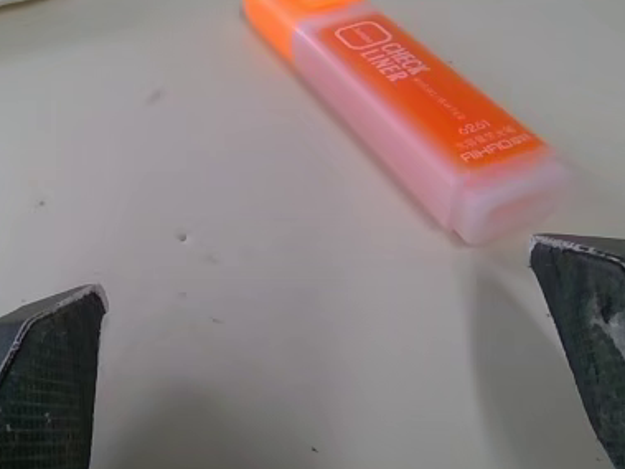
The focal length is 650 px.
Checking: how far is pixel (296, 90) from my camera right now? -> about 167 millimeters
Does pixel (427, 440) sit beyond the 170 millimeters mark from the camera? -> no
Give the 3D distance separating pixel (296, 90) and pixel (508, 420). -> about 97 millimeters
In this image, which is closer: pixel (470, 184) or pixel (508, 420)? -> pixel (508, 420)
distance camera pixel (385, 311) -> about 119 millimeters
